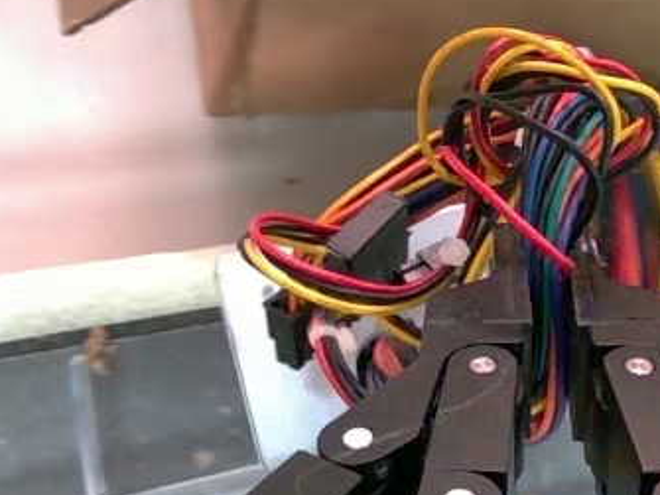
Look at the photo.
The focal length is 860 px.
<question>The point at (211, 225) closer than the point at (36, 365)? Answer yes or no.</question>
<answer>no</answer>
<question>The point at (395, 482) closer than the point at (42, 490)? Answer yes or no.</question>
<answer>yes</answer>
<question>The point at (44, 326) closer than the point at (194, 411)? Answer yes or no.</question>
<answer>yes</answer>
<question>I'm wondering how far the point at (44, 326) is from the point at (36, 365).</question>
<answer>approx. 0.076 meters</answer>
